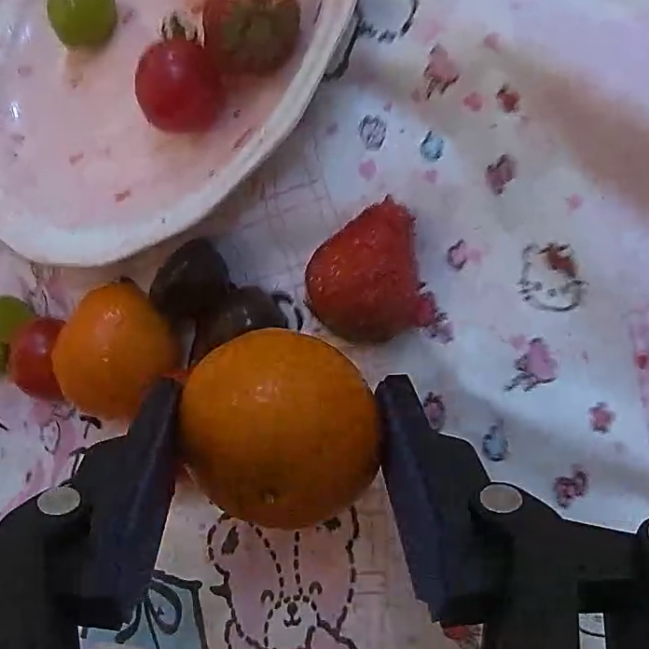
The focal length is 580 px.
If the image is revealed gradually from the bottom up, which of the strawberry seen at <362, 271> or the orange fruit seen at <280, 435> appears first? -> the orange fruit
Counting pixel rows from the top of the image, which of the strawberry seen at <362, 271> or the orange fruit seen at <280, 435> has the higher row index? -> the orange fruit
